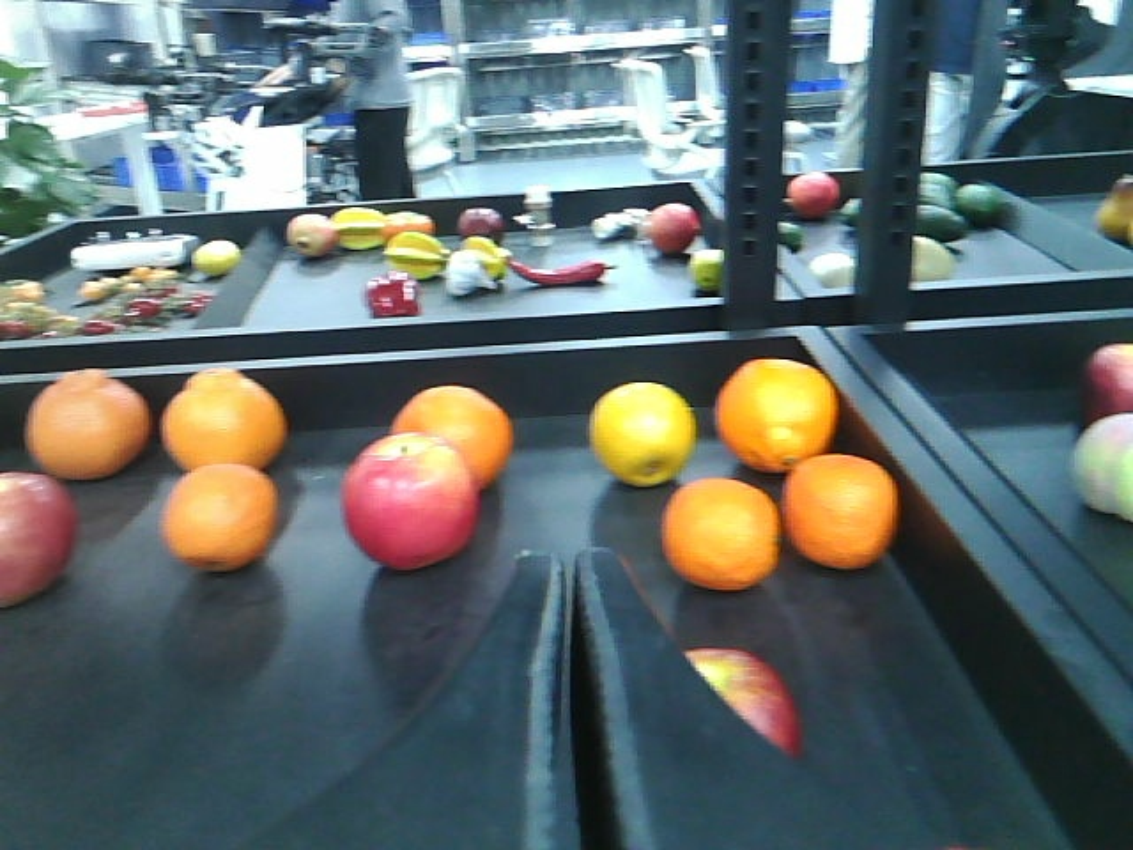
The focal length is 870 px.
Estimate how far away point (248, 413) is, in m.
0.758
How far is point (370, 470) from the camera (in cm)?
60.4
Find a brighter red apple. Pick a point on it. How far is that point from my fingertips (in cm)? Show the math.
Where the fingertips would meet: pixel (563, 617), depth ≈ 12.0 cm
Brighter red apple: pixel (411, 494), depth ≈ 59.0 cm
Forward = object depth - fingertip depth = 59.0 - 12.0 = 47.0 cm
Right of the fingertips ≈ -10.2 cm
Down from the fingertips ≈ 3.5 cm
Straight-line distance = √(forward² + right² + down²) = √(47.0² + (-10.2)² + 3.5²) = 48.2 cm
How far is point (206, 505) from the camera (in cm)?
61.4
